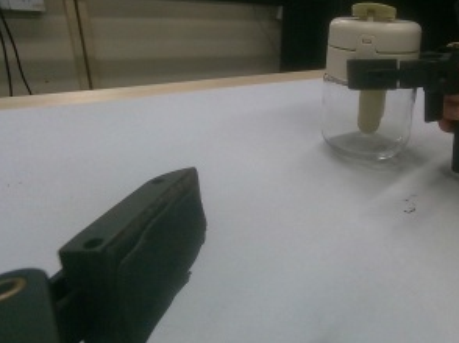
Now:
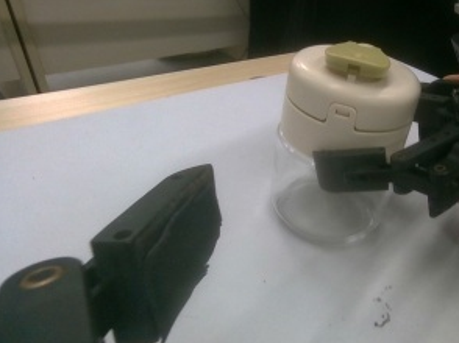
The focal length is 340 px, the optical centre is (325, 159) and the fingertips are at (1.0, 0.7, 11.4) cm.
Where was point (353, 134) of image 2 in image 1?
[375, 55]
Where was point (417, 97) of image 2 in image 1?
[418, 33]
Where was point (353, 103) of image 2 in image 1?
[373, 32]
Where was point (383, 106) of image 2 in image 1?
[394, 34]
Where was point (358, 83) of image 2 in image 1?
[375, 21]
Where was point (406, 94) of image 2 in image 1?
[411, 28]
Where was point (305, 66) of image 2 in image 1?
[342, 19]
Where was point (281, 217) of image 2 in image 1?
[330, 148]
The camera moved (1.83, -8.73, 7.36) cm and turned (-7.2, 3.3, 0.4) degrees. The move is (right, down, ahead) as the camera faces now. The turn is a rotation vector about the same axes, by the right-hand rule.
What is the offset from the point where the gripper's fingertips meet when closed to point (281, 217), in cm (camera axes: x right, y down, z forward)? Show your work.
Match in image 1: (330, 148)
Lens distortion: small
Without the rotation = (330, 148) rotated by (7.2, -3.3, -0.4) degrees = (310, 105)
Parallax in y = 105 - 217 = -112 px
Pixels from centre = 105 - 159 = -54 px
Depth = (focal length * move down - pixels from centre * move ahead) / parallax = (340 * (-8.73) - (-54) * 7.36) / (-112) = (-2968.2 - (-397.44)) / (-112) = -2570.76 / (-112) = 23.0 cm
Right of the camera = (x - centre x) * depth / focal length = (281 - 325) * 23.0 / 340 = -3.0 cm
Down from the camera = (y - centre y) * depth / focal length = (217 - 159) * 23.0 / 340 = 3.9 cm
Offset = (right, down, depth) - fingertips = (-3.0, 3.9, 23.0) - (1.0, 0.7, 11.4) = (-4.0, 3.2, 11.6) cm
Between the fingers? no
